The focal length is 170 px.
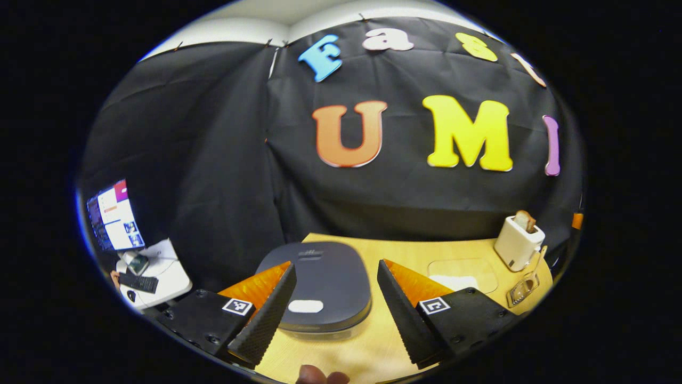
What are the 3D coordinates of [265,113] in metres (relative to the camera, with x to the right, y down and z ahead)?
(-0.406, -0.498, 0.750)

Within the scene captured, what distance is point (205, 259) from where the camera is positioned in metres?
0.634

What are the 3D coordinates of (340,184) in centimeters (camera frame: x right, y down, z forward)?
(0.2, -4.4, 66.3)

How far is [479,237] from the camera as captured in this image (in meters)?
0.502

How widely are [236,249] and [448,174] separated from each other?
3.417 feet

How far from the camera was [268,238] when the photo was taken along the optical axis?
84.6 cm

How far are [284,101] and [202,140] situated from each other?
475mm

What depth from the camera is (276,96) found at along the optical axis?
72.5 centimetres

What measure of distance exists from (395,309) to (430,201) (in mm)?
521

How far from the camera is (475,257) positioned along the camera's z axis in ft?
1.327

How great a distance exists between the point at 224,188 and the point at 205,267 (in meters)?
0.531

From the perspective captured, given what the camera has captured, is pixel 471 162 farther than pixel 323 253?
Yes

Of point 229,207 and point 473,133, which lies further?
point 229,207

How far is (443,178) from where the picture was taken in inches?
19.15

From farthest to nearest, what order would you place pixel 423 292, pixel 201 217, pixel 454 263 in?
pixel 201 217
pixel 454 263
pixel 423 292

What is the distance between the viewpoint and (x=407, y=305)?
7.2cm

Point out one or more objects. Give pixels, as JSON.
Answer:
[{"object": "shut rice cooker", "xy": [319, 285]}]

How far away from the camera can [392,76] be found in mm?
467
